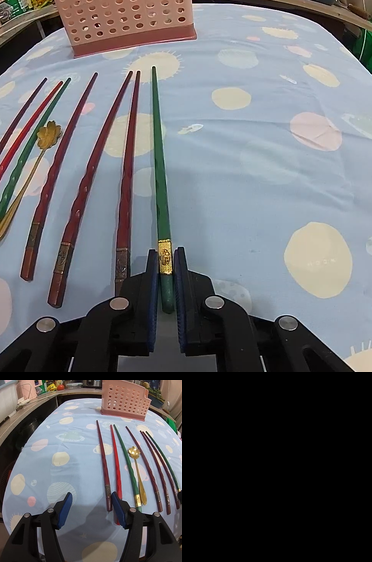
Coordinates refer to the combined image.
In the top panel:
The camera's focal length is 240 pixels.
Operator: If I'm looking through this camera, how far away is the surface at 157,327? In inches, please.
Robot: Close to 4.1 inches.
Operator: Give me the depth of the pink perforated utensil basket located at 124,10. In inches, please.
Robot: It's about 9.6 inches away.
Operator: I need to know which of the surface at 13,88 and the surface at 235,173 is farther from the camera.
Robot: It would be the surface at 13,88.
Operator: Relative to the blue tablecloth located at 262,187, how far back does the surface at 339,130 sit? In inches, please.
Robot: Around 1.0 inches, I think.
Operator: Assess if the surface at 157,268 is at a larger distance from the camera than the surface at 85,253. True or false?
Robot: False.
Operator: What distance is the surface at 243,238 from the camera at? In inches, please.
Robot: That's 5.1 inches.
Operator: How far apart, point to point, are the pink perforated utensil basket located at 124,10 and the surface at 339,130? In inches, please.
Robot: Just about 11.4 inches.
